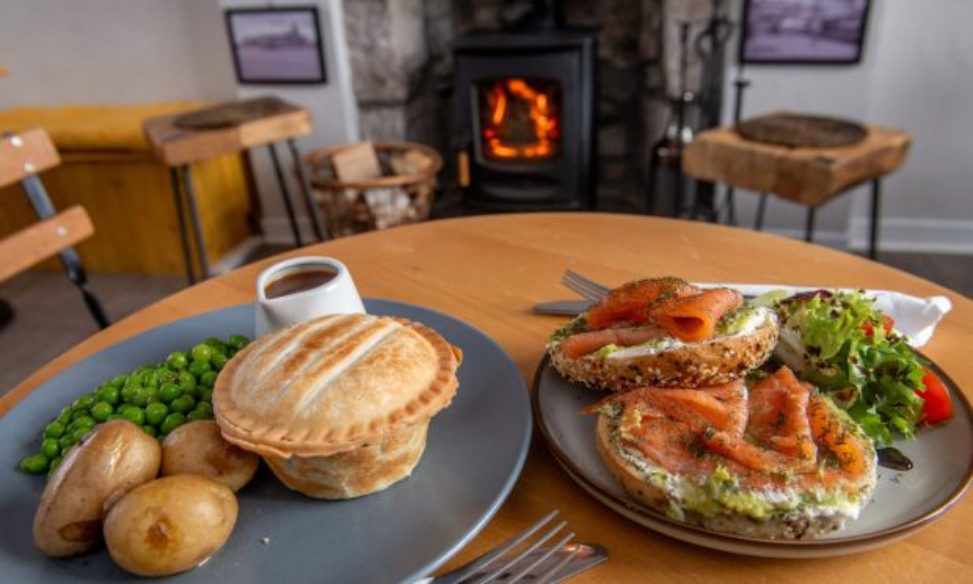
### Can u tell how long the sesame seed bagel @ (733,492) is
A rough figure will do. Use a full sentence.
Measured along its longest side, the sesame seed bagel @ (733,492) is about 103mm.

### Please compare the golden pastry crust and the white napkin and say which is nearer to the camera. Use a full sentence.
Comparing the golden pastry crust with the white napkin, the nearer to the camera is the golden pastry crust.

### how long is the thing, the golden pastry crust
A rough figure will do. Use a full sentence.
Tip to tip, the golden pastry crust measures about 109mm.

